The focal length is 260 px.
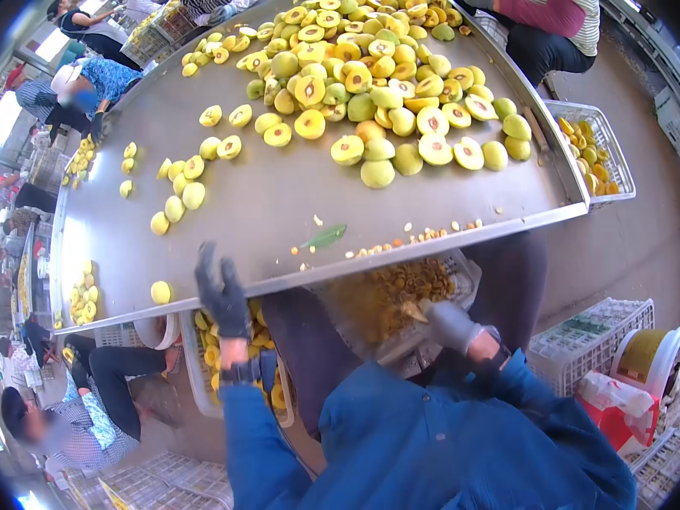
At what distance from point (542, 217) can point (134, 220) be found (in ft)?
3.490

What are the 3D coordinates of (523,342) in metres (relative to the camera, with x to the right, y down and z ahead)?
(0.312, 0.146, 0.346)

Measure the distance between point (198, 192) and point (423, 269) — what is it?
0.643 metres

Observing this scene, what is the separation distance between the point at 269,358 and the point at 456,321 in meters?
0.309

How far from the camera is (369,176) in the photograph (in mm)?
465

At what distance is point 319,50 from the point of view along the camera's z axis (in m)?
0.467

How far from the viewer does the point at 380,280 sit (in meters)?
0.754

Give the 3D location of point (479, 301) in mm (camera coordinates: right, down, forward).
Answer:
(257, 83, 428)

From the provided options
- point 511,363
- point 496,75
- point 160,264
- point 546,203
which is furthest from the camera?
point 160,264

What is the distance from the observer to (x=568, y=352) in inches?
18.28

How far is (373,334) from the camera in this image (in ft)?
2.408

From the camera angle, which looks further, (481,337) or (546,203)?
(546,203)

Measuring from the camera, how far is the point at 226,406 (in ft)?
1.050

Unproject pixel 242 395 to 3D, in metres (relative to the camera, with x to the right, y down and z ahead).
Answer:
(-0.146, 0.208, 0.329)

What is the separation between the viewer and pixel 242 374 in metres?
0.342

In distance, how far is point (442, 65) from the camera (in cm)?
44.4

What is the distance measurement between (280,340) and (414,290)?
401mm

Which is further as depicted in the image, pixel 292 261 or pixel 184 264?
pixel 184 264

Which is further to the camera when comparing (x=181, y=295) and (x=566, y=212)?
(x=181, y=295)

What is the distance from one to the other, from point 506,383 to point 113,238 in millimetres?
1149

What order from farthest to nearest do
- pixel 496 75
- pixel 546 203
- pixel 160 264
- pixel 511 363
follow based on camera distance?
1. pixel 160 264
2. pixel 496 75
3. pixel 546 203
4. pixel 511 363

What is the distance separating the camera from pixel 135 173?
27.26 inches

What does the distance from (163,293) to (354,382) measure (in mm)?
515
